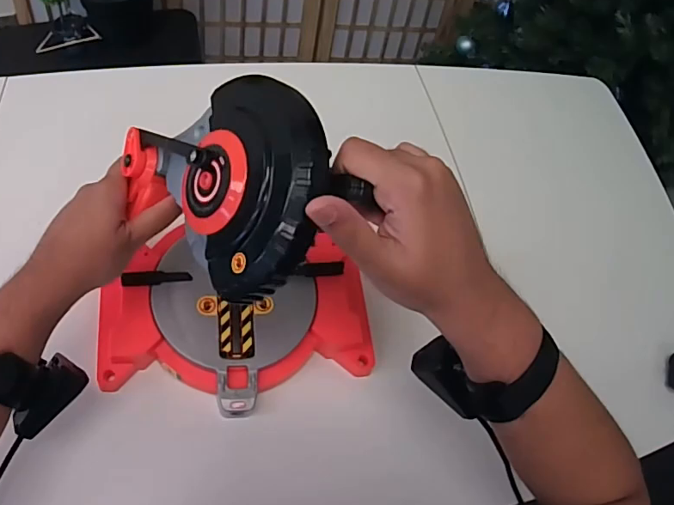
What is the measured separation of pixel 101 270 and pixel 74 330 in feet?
0.601

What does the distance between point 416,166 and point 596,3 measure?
32.10 inches

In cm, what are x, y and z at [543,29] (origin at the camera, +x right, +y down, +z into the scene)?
(44.8, -42.3, 95.2)

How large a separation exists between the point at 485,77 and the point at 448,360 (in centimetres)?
54.3

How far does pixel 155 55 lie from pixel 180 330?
1.077 m

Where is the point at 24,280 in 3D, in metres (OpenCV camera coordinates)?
(-0.209, 0.023, 0.313)

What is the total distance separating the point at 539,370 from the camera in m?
0.322

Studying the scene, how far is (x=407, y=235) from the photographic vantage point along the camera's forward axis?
0.285 m

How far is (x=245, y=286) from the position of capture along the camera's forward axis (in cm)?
29.3

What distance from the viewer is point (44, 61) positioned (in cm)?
98.4

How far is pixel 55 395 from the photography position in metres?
0.341

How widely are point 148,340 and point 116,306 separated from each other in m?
0.043

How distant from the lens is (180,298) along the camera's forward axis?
461 millimetres

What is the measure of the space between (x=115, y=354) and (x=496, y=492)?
0.407m

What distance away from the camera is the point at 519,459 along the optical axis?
1.149 ft

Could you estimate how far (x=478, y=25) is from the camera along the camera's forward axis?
1318mm

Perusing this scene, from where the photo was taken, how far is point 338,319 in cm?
48.9

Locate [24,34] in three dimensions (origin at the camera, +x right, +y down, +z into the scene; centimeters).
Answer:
(-77.0, -55.6, 107.9)
